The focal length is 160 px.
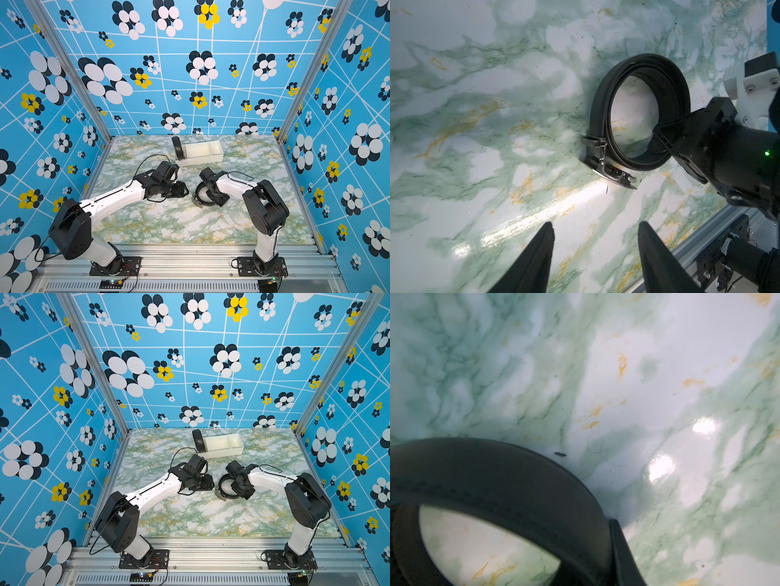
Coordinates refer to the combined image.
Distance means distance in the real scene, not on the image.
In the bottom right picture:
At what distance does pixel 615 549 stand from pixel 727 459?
70mm

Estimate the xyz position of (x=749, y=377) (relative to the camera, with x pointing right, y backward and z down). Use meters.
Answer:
(0.075, -0.070, -0.026)

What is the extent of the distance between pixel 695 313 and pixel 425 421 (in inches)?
5.46

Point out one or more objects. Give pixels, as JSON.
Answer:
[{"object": "loose black coil", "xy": [503, 476]}]

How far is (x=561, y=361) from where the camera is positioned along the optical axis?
7.7 centimetres

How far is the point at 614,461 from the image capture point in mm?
86

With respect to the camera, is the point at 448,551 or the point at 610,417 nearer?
the point at 610,417

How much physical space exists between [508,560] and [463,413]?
0.289ft

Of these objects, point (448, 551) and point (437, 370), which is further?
point (448, 551)

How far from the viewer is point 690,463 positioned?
0.271 feet

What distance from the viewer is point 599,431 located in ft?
0.27

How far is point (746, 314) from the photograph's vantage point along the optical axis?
0.212 ft

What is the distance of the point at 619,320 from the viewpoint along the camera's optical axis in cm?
7.0

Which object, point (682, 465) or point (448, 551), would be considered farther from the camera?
point (448, 551)

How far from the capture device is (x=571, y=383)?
0.08m

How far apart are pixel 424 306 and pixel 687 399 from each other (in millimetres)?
127

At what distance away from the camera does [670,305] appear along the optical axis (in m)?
0.07

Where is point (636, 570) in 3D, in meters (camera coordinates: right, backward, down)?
(0.020, -0.063, 0.047)
